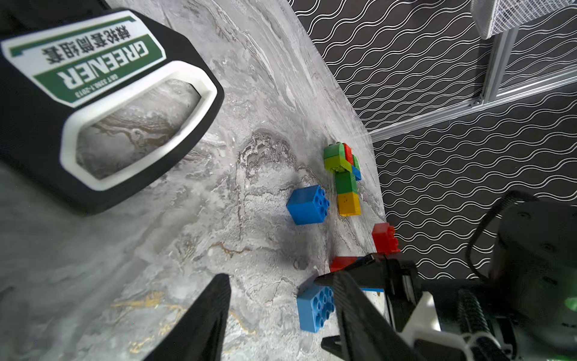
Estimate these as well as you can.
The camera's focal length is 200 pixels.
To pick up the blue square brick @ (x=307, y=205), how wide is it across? 2.0 in.
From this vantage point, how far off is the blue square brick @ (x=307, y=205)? 9.4 in.
